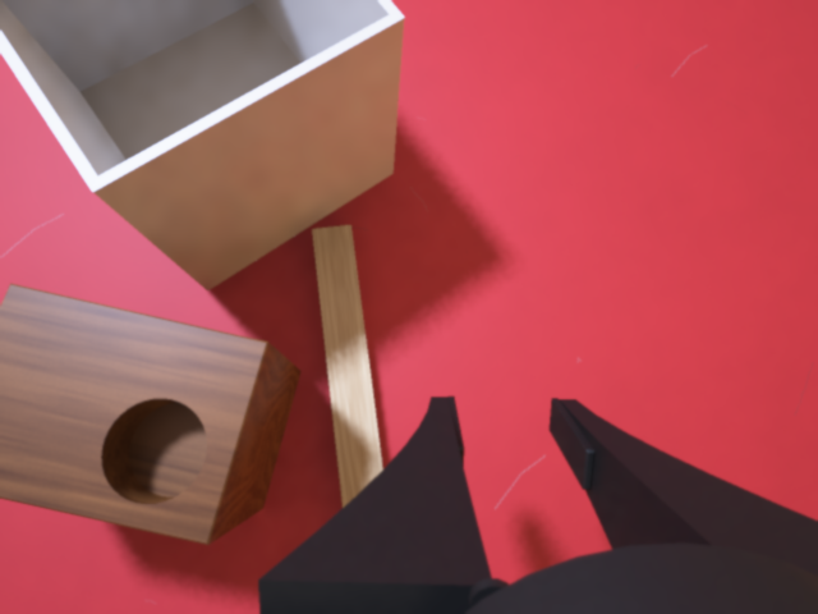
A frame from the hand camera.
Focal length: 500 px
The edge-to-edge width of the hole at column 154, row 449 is 2.8 centimetres.
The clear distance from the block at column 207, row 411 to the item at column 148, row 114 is 2.5 centimetres.
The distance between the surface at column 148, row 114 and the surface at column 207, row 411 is 16.6 centimetres.
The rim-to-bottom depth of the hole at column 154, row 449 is 1.6 centimetres.
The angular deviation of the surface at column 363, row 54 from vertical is 0°.
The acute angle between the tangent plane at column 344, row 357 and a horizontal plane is 0°.
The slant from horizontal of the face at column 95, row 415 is 0°.
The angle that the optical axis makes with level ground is 75°.
